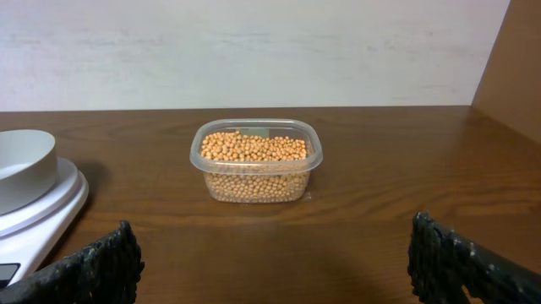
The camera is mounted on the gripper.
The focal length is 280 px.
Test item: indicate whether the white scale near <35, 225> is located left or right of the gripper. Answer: left
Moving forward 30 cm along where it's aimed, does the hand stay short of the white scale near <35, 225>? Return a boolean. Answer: false
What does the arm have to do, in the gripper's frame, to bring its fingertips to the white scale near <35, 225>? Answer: left 24.6 cm, then down 11.9 cm, then forward 15.4 cm
